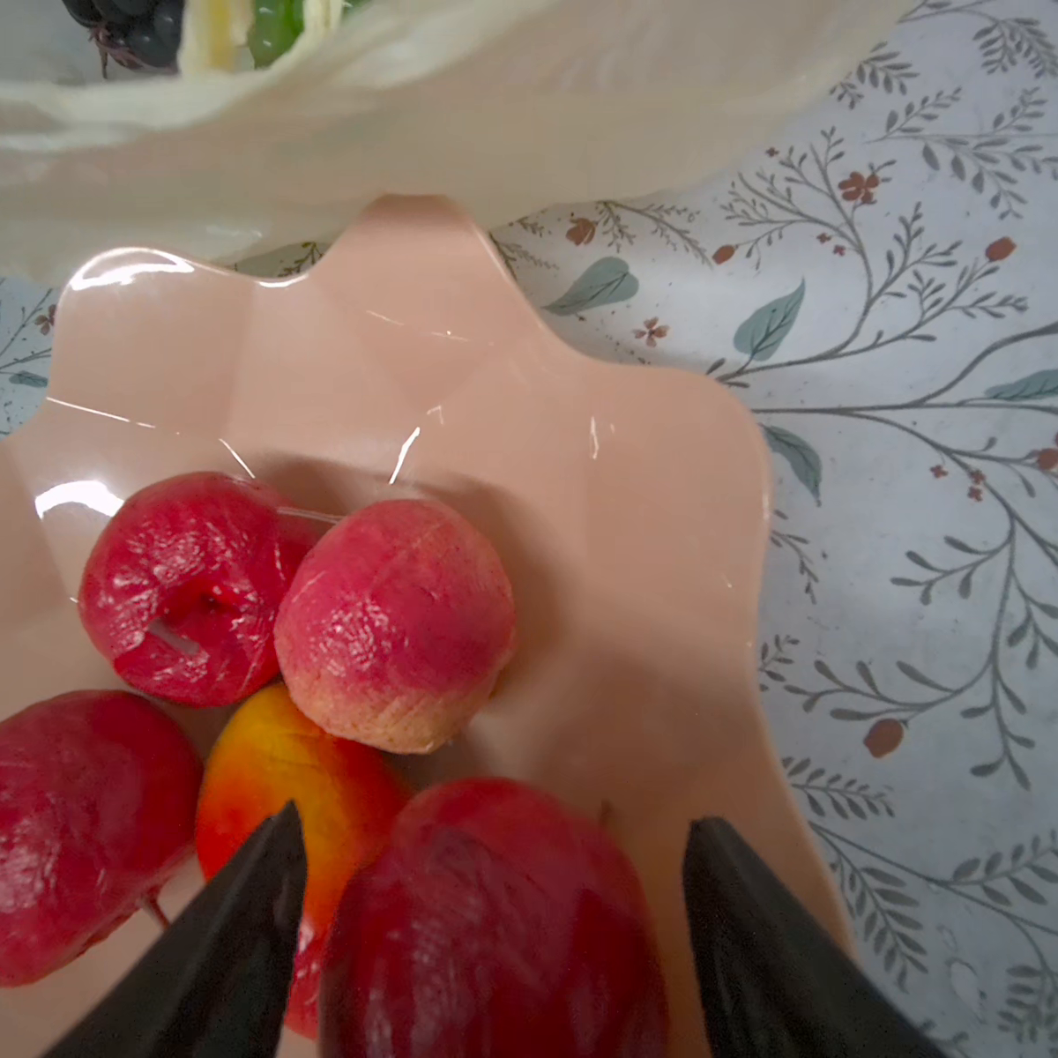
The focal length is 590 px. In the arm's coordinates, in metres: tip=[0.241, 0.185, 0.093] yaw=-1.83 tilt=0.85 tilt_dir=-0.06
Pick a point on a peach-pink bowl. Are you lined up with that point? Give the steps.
Peach-pink bowl: pixel (364, 380)
Spot straight below the gripper: (559, 813)
Offset right in the picture ≈ -0.054 m
Offset up in the picture ≈ 0.118 m
Picture right, in the arm's axes = (cos(yaw), sin(yaw)) = (cos(-1.83), sin(-1.83)) = (-0.256, -0.967)
Picture up, in the arm's axes = (-sin(yaw), cos(yaw)) = (0.967, -0.256)
Move = offset right * picture right + offset up * picture up = -0.054 * (-0.256, -0.967) + 0.118 * (0.967, -0.256) = (0.128, 0.022) m
New position = tip + move = (0.241, 0.185) + (0.128, 0.022) = (0.369, 0.207) m
Distance to move = sqrt(0.128^2 + 0.022^2) = 0.130 m
Lined up (within 0.02 m)? 0.130 >= 0.02, so no
